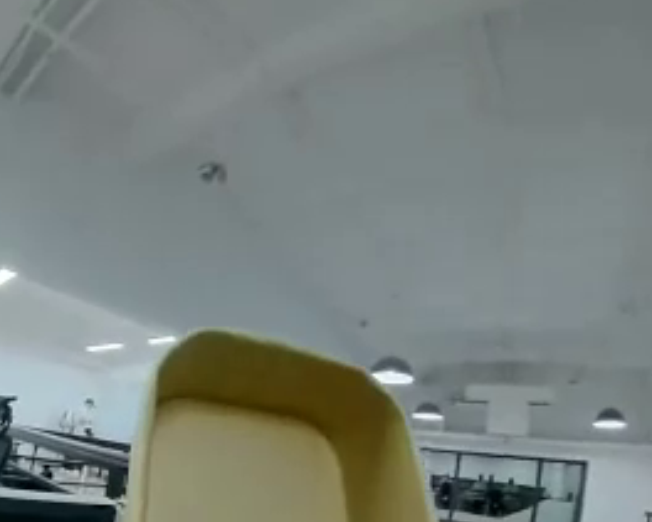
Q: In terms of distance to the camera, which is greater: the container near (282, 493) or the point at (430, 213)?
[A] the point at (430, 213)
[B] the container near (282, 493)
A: [A]
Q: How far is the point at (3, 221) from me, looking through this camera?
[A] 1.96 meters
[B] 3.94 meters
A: [A]
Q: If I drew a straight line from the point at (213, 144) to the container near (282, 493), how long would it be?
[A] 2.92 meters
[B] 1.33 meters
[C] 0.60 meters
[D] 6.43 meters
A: [A]
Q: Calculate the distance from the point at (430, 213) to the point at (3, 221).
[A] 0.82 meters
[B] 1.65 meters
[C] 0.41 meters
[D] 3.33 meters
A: [D]
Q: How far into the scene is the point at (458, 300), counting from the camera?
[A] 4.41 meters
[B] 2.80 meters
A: [A]
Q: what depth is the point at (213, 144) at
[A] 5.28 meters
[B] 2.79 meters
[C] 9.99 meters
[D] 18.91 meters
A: [B]
